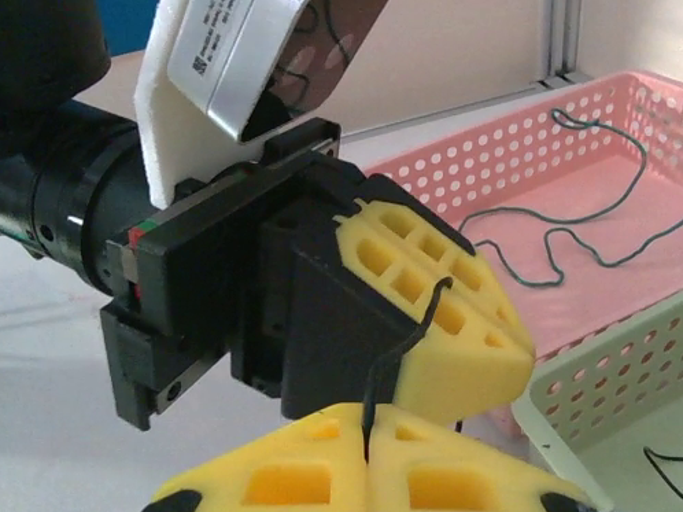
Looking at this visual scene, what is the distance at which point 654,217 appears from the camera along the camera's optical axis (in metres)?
0.420

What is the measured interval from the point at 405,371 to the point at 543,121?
1.258ft

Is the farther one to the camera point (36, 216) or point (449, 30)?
point (449, 30)

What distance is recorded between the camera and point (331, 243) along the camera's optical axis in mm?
134

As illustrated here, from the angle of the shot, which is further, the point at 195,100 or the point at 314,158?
the point at 314,158

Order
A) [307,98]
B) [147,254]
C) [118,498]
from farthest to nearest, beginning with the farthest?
[118,498], [307,98], [147,254]

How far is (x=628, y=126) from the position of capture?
47.2 centimetres

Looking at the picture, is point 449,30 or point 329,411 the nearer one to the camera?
point 329,411

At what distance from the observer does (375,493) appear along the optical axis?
6.5 centimetres

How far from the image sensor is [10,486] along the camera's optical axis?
0.350 meters

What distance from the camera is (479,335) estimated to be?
0.440 ft

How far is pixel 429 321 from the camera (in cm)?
12.7

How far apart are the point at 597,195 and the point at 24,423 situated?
48.0cm

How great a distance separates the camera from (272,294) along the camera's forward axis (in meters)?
0.141

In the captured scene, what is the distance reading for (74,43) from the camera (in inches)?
6.09

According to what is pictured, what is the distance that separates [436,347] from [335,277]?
2.8cm

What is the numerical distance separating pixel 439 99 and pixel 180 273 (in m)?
0.664

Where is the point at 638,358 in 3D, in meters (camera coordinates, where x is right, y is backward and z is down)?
(0.149, -0.265, 0.052)

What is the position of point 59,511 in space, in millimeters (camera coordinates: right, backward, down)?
(-168, -330, 152)

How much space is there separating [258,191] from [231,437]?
0.248m

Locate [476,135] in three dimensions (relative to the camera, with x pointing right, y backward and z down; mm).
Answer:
(109, -427, -97)

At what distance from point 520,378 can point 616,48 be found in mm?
611

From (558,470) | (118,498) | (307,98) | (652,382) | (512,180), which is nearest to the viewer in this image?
(307,98)
